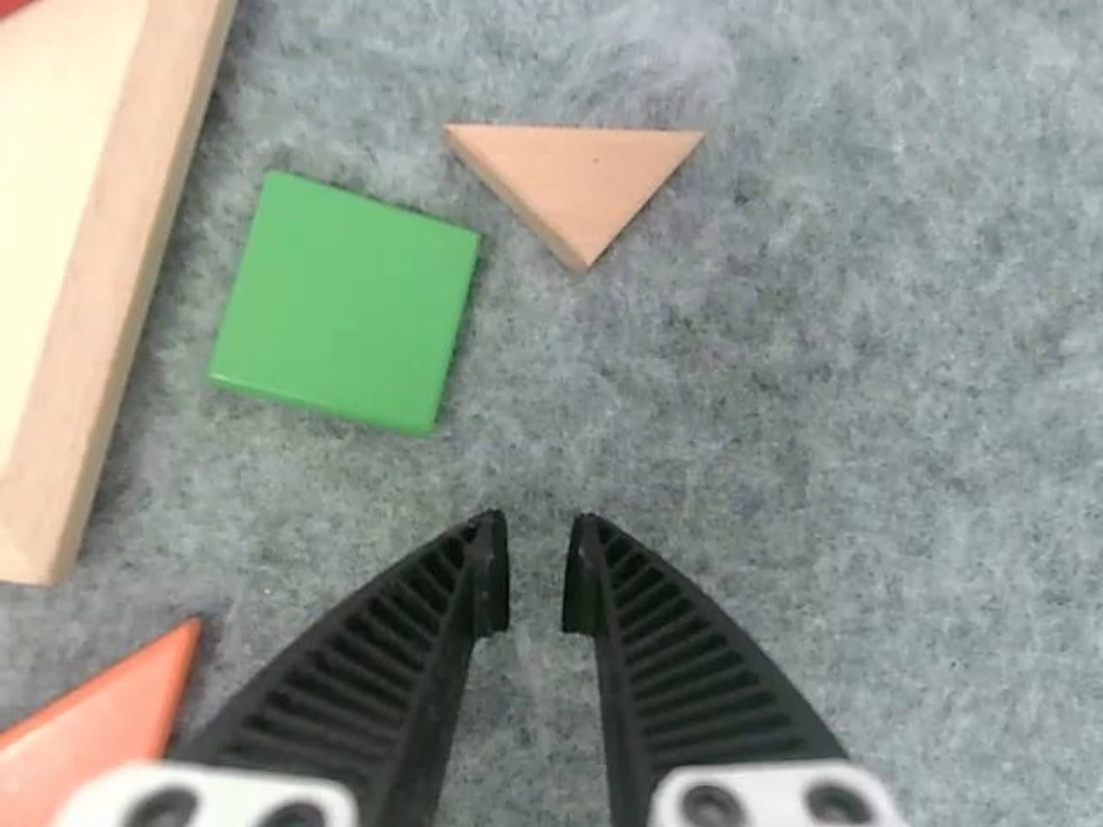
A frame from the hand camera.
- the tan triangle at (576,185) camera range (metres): 0.133
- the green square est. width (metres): 0.033
